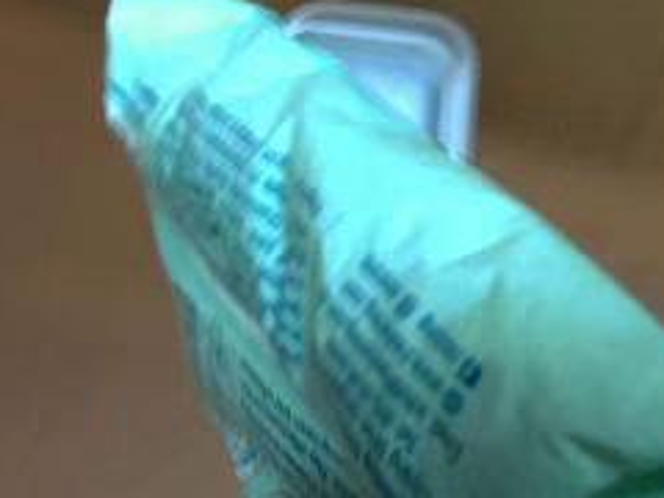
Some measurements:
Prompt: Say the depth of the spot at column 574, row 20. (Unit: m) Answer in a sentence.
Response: From the lens, the spot at column 574, row 20 is about 0.416 metres away.

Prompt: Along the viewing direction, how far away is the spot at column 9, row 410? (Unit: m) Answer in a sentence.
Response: Measured from the camera, the spot at column 9, row 410 is 0.396 metres away.

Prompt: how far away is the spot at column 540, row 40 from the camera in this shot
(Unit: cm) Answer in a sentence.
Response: Along the camera's viewing axis, the spot at column 540, row 40 is 43.5 centimetres out.

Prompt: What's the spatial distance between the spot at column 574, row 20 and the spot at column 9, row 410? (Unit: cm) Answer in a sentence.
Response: From the spot at column 574, row 20 to the spot at column 9, row 410 it is 30.3 centimetres.

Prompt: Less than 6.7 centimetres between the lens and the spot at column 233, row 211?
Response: No.

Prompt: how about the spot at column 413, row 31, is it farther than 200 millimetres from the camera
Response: Yes.

